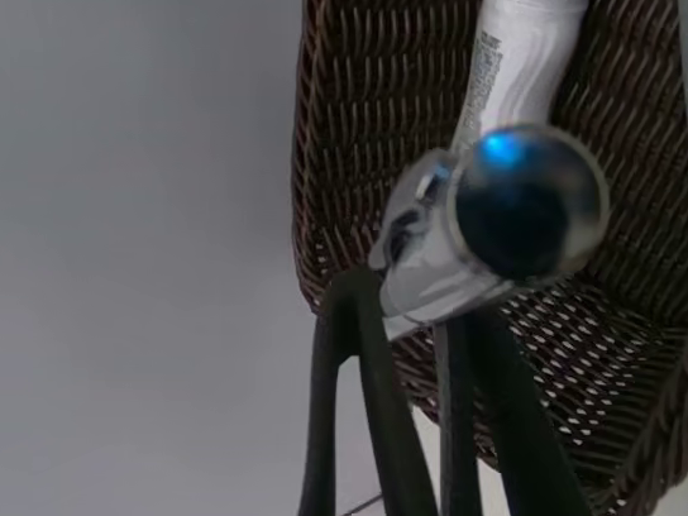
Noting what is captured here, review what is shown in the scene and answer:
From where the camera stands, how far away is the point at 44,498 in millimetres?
372

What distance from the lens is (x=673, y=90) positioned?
0.309m

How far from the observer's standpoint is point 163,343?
0.373 meters

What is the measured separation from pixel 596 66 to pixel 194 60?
0.523ft

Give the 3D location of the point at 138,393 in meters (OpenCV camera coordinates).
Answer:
(-0.096, 0.064, 0.378)

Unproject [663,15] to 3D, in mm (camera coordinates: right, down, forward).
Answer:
(118, -89, 307)

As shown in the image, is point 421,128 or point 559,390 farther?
point 421,128

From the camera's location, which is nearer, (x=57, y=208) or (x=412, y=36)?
(x=57, y=208)

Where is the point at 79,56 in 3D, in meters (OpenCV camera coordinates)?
(-0.090, -0.068, 0.285)

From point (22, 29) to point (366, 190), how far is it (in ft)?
0.527

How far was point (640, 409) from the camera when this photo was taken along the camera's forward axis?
0.999 feet

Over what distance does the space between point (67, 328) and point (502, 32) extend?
20.9 cm

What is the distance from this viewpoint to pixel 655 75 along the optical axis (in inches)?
12.39

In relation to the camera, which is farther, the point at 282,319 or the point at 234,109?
the point at 282,319

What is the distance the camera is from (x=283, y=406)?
0.454 meters

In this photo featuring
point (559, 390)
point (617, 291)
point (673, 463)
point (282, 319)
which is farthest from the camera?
point (282, 319)

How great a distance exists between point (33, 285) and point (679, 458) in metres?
0.241

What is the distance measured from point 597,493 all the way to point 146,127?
8.38 inches

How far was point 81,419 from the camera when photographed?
0.363 metres

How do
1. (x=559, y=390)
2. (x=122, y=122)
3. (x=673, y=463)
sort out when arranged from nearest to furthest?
(x=673, y=463) < (x=122, y=122) < (x=559, y=390)

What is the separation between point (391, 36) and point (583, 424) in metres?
0.172

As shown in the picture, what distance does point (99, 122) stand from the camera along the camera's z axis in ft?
0.987

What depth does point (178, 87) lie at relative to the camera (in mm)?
315
